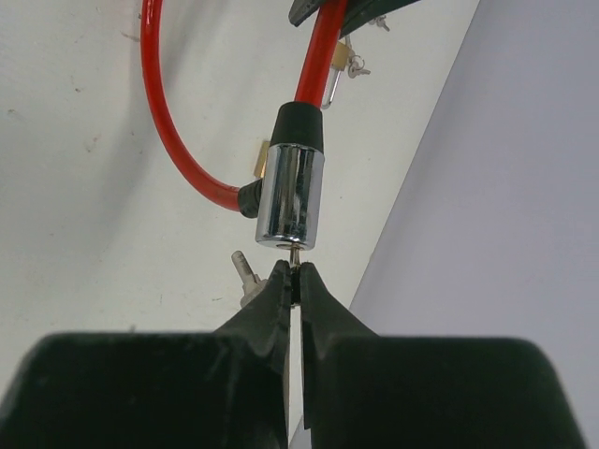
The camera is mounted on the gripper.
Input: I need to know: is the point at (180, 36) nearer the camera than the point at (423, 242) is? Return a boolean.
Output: true
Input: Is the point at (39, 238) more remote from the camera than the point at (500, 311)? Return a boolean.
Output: false
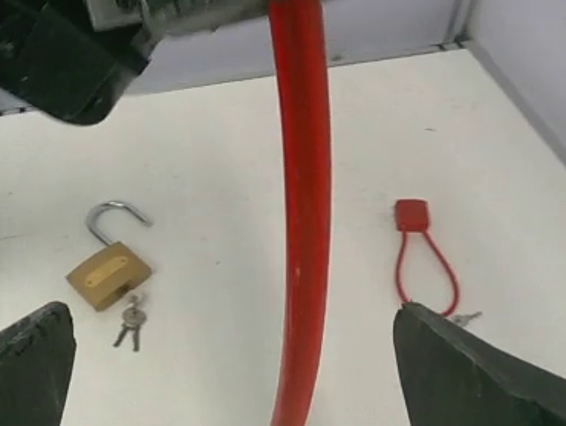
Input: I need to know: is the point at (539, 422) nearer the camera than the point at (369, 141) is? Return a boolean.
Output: true
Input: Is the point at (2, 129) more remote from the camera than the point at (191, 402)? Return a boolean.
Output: true
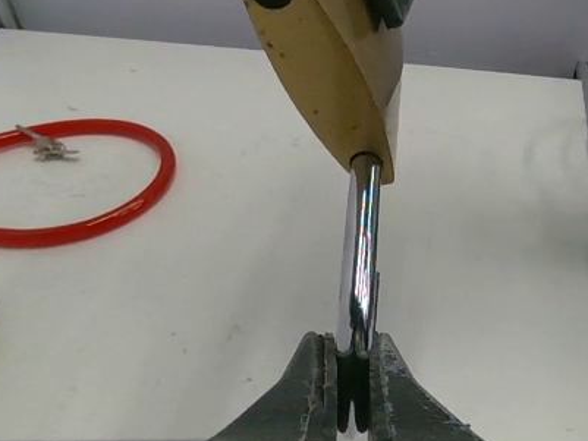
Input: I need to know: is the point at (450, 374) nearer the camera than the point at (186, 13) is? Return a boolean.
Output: true
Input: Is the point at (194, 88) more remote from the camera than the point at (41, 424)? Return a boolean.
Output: true
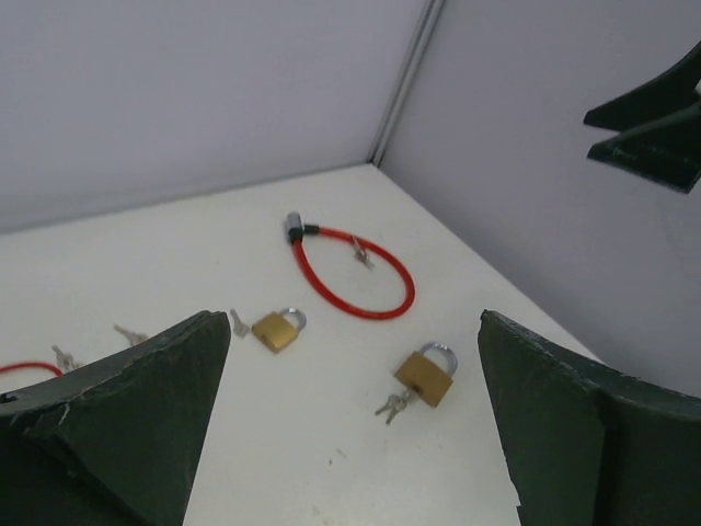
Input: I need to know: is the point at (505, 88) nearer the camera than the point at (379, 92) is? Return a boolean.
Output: true
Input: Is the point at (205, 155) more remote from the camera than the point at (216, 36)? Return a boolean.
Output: true
